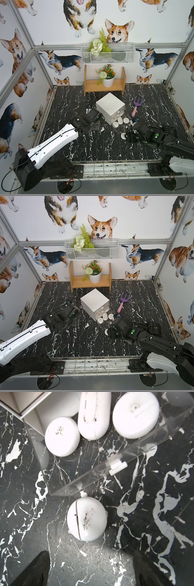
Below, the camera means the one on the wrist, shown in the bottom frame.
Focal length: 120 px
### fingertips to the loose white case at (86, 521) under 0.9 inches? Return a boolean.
false

